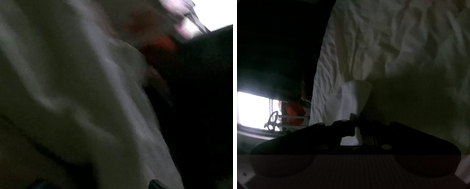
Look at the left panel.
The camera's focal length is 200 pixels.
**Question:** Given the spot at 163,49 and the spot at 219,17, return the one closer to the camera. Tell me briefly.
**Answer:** the spot at 163,49

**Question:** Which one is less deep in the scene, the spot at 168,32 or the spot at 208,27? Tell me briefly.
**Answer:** The spot at 168,32 sits closer.

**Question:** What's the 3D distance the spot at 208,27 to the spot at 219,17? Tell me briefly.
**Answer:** I'd say 25 cm.

